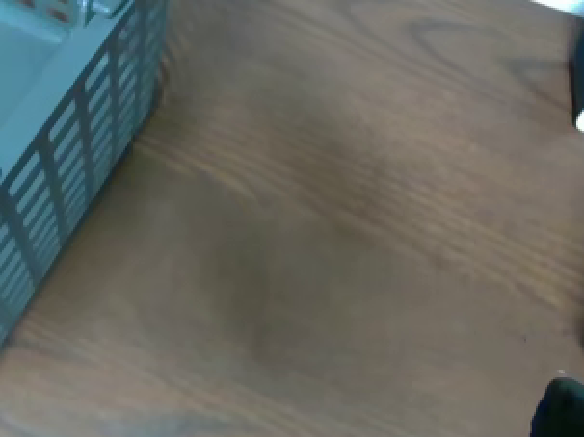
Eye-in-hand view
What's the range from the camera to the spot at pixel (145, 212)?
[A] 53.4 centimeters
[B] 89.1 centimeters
A

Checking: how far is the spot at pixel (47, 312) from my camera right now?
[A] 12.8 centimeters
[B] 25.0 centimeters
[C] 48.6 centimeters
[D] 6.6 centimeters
C

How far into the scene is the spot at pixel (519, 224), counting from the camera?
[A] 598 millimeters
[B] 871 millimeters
A

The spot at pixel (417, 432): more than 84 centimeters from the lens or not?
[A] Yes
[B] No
B

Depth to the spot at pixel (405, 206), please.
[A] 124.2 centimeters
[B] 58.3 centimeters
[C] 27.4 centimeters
B

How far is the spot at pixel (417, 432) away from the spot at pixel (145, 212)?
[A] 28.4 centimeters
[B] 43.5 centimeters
A

